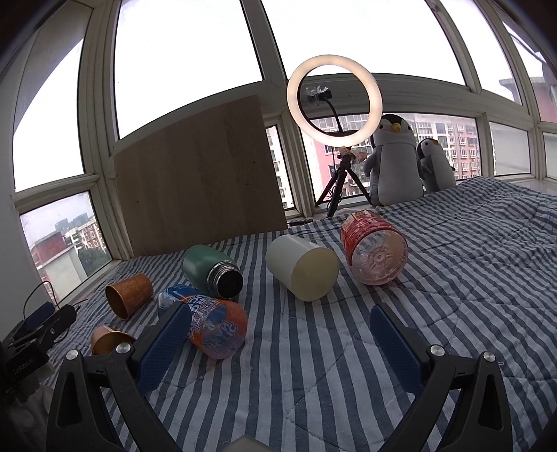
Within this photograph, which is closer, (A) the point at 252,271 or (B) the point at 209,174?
(A) the point at 252,271

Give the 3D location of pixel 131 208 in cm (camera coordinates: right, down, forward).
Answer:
(-51.7, -11.6, 61.4)

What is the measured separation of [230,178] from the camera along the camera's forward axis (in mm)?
579

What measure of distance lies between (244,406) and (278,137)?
67.9 centimetres

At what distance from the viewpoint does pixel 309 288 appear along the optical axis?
273 mm

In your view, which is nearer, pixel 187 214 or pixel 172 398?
pixel 172 398

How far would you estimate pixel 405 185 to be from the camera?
0.547m

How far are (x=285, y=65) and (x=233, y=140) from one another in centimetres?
32.8

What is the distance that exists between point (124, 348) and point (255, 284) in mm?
296

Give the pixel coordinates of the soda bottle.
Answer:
[216, 327]

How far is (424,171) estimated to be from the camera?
0.561 meters

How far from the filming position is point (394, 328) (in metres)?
0.080

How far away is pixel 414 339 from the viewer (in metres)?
0.069

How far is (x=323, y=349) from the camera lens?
7.79 inches

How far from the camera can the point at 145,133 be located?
577 mm

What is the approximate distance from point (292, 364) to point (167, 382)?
144mm

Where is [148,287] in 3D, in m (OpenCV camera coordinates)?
(-0.260, 0.091, 0.363)

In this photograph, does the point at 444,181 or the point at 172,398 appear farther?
the point at 444,181
